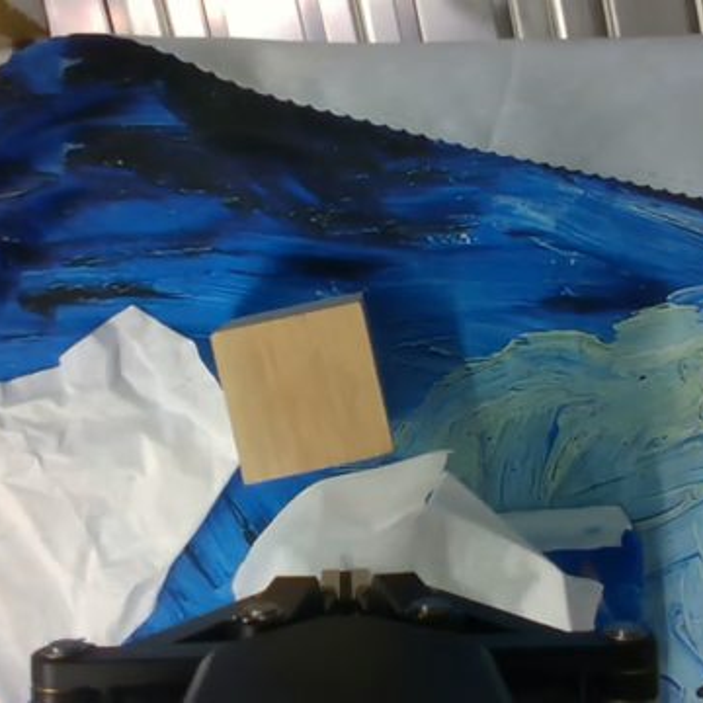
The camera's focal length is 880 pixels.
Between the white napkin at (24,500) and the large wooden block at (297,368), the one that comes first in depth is the large wooden block.
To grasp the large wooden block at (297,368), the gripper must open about 5.7 centimetres.
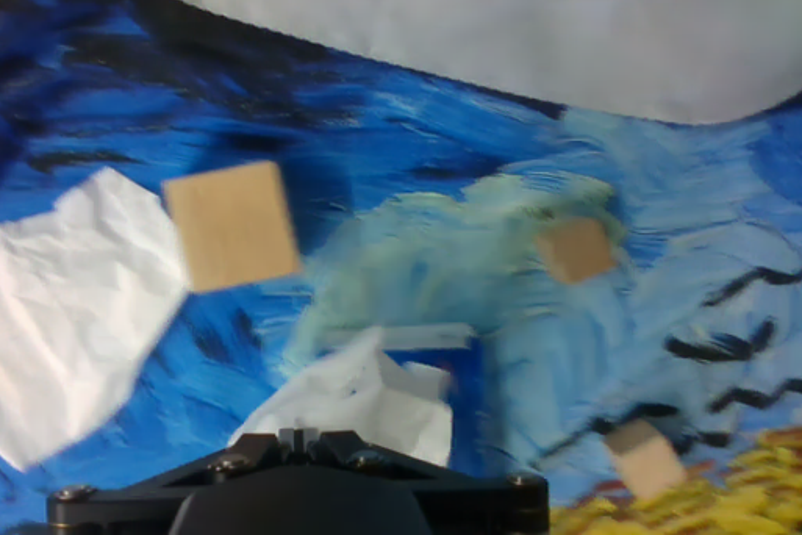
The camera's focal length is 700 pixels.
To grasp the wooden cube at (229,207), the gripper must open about 5.7 centimetres.
